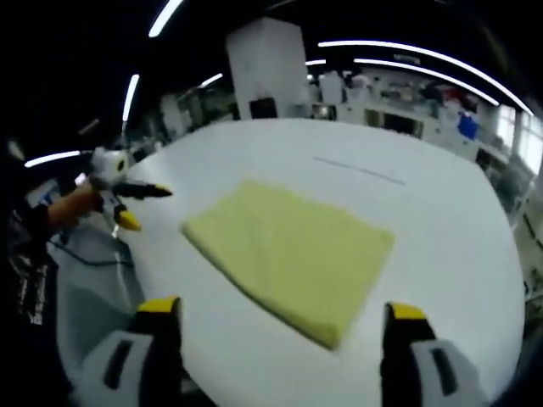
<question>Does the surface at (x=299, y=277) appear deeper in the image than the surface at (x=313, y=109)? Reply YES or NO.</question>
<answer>NO.</answer>
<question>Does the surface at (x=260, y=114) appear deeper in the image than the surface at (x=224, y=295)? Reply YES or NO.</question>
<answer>YES.</answer>
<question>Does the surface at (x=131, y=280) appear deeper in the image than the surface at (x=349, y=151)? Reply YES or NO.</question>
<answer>NO.</answer>
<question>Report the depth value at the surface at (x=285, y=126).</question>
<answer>973 mm.</answer>
